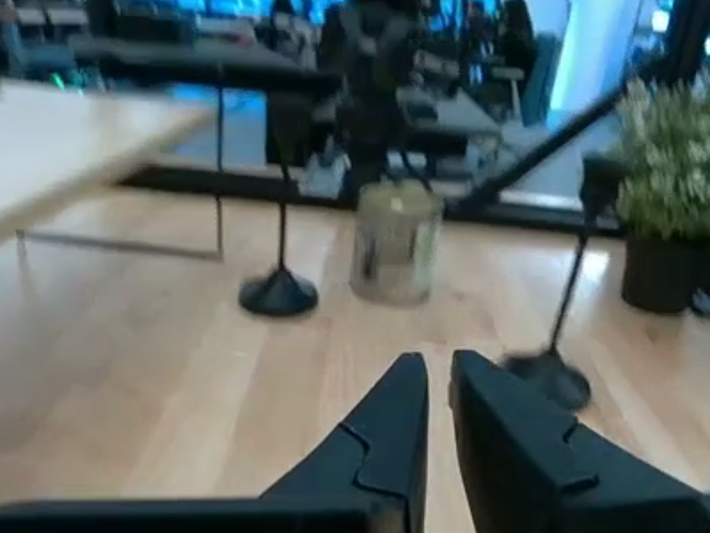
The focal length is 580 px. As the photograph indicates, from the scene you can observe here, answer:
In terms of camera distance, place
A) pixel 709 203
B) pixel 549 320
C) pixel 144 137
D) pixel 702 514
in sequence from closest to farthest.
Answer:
1. pixel 702 514
2. pixel 144 137
3. pixel 709 203
4. pixel 549 320

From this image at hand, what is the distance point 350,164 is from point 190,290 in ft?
1.039

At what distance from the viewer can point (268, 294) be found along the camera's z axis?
48.2 cm

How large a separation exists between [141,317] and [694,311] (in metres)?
0.511

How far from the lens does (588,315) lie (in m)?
0.524

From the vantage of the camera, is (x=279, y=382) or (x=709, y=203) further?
(x=709, y=203)

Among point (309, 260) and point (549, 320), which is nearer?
point (549, 320)

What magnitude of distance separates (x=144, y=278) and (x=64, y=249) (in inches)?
4.01

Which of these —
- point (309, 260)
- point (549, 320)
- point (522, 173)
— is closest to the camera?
point (549, 320)

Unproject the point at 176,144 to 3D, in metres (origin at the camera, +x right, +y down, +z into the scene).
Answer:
(-0.131, -0.089, 0.429)

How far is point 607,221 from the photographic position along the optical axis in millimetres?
731

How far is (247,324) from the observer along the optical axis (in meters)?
0.456

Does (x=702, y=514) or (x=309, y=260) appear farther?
(x=309, y=260)

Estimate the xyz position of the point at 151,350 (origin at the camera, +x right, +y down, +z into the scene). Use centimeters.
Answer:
(-14.3, 6.0, 41.1)

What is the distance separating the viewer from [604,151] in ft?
1.703

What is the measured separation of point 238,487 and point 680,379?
34.0 centimetres

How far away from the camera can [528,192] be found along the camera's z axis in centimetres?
79.7

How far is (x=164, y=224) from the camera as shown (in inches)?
25.05

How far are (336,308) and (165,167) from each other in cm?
39.8

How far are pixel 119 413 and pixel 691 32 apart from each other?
2.202ft

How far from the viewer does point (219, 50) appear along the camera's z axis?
1077mm

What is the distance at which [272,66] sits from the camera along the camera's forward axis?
1020mm

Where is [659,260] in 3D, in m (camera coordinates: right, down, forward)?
(0.275, -0.006, 0.505)
